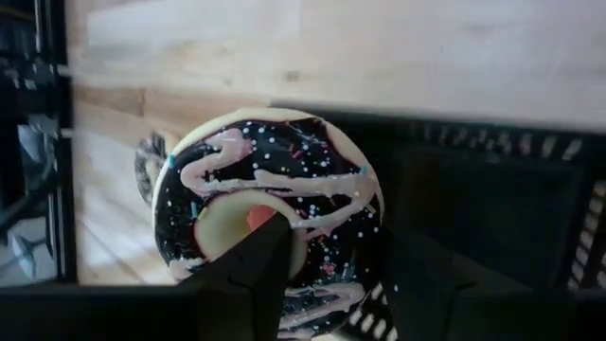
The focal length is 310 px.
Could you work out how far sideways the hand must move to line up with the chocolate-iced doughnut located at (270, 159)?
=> left: 2.0 cm
